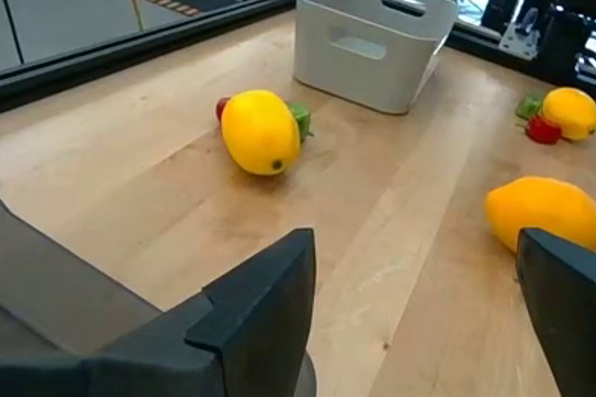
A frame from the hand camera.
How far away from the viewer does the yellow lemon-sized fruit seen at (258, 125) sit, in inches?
Its depth is about 12.7 inches.
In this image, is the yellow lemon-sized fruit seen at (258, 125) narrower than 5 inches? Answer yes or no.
Yes
